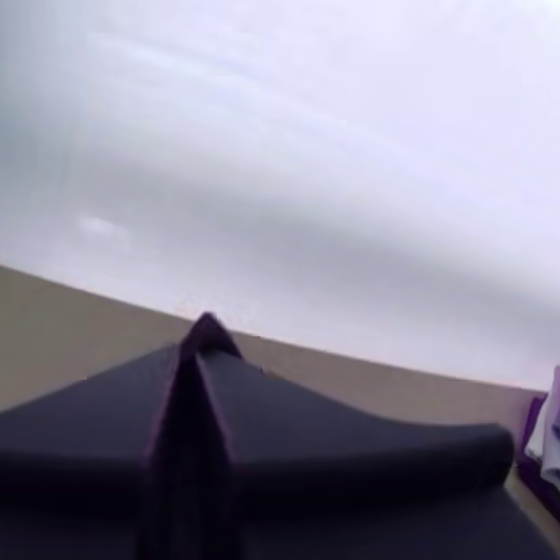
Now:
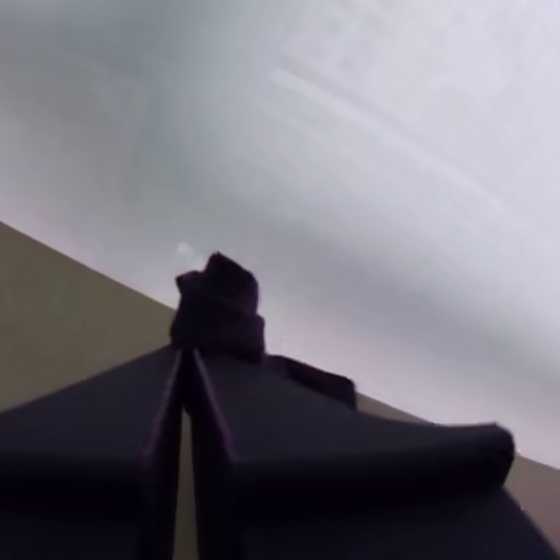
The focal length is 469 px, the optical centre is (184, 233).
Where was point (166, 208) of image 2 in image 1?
[15, 185]
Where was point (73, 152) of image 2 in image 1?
out of view
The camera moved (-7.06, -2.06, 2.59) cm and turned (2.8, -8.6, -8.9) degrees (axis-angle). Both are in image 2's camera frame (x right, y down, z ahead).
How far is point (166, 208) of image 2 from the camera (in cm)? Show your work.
In image 1: (15, 185)
Lens distortion: too large to triangulate
Estimated depth ≈ 41.4 cm
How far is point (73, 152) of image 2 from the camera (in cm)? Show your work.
In image 1: out of view, so can't triangulate
Estimated depth ≈ 39.8 cm
